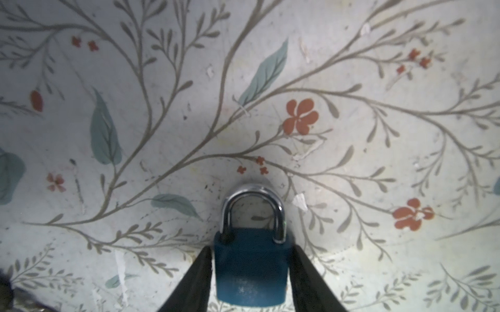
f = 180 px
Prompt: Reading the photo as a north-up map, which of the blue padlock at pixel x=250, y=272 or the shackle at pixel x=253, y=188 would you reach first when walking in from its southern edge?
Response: the blue padlock

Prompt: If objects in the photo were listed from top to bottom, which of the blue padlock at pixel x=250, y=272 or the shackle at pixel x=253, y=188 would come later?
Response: the blue padlock

